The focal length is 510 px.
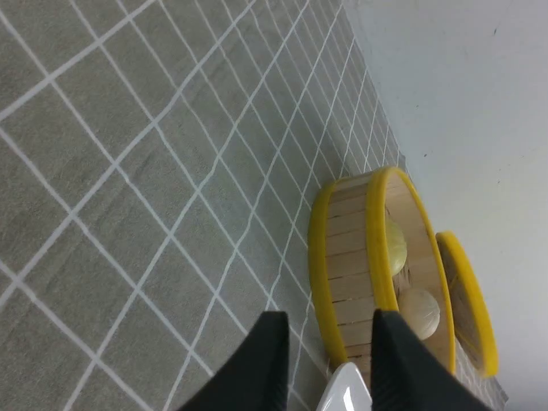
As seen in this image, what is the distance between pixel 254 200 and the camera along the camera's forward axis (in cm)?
36.5

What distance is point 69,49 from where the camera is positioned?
24.2 cm

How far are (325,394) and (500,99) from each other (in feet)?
1.998

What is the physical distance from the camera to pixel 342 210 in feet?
1.453

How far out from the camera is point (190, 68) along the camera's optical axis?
0.331 meters

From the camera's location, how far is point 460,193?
884 millimetres

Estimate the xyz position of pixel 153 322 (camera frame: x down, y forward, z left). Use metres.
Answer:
(0.055, 0.245, 0.056)

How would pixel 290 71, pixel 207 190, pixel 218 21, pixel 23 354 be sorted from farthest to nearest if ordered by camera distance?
pixel 290 71, pixel 218 21, pixel 207 190, pixel 23 354

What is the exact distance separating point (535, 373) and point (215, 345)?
101.7 centimetres

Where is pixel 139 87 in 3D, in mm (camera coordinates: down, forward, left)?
(-62, 280, 71)

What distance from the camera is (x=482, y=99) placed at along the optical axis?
786 mm

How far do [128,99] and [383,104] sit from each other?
0.624m

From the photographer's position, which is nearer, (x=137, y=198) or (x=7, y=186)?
(x=7, y=186)

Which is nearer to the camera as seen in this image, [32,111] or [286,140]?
[32,111]

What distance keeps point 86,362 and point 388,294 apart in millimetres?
254

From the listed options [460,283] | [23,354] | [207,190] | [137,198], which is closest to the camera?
[23,354]

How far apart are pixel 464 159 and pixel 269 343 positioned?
82.4 cm

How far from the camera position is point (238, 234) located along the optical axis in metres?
0.332

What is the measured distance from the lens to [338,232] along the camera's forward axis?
1.418ft

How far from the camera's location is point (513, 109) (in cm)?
78.2

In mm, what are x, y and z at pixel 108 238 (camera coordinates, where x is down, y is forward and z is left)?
(15, 234, 73)

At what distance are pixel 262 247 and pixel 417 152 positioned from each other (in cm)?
57.7
